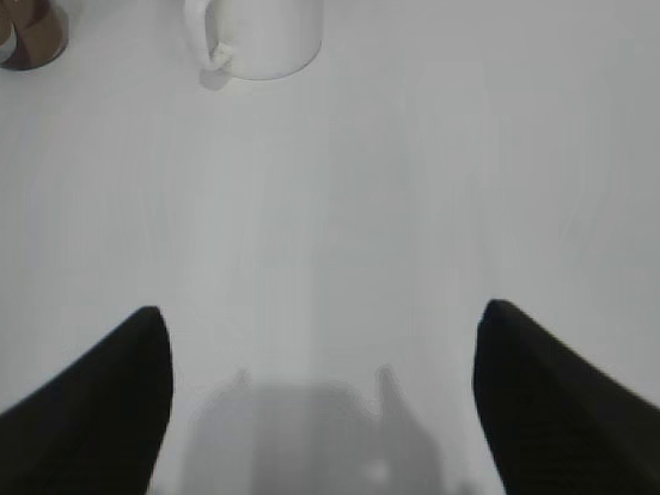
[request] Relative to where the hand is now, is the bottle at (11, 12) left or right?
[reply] Left.
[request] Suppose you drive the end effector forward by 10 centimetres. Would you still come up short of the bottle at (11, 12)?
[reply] Yep.
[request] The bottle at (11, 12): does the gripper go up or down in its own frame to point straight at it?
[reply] Up.
